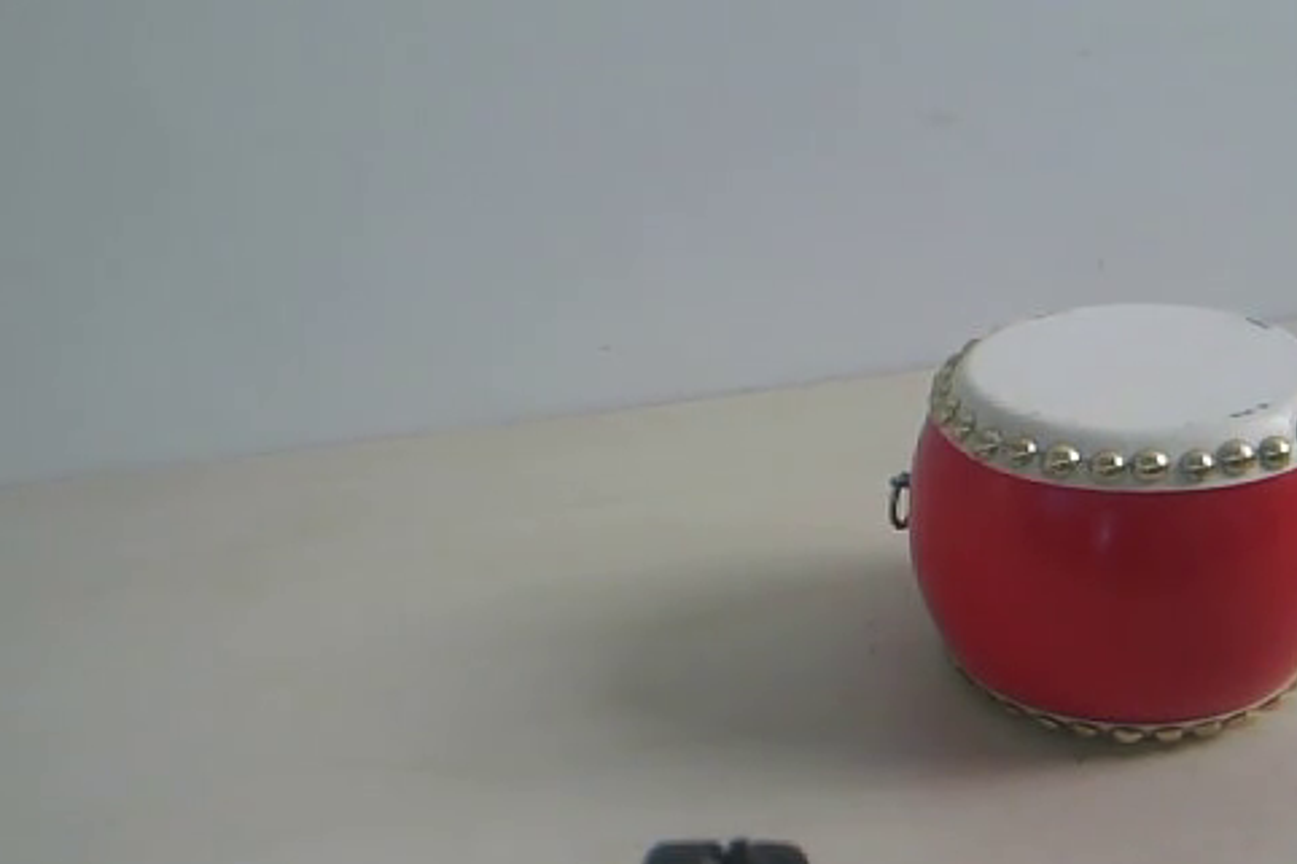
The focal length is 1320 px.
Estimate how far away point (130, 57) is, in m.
0.581
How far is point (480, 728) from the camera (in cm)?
46.3
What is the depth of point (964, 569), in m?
0.407
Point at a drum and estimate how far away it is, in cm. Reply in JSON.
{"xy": [1126, 499], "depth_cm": 36.6}
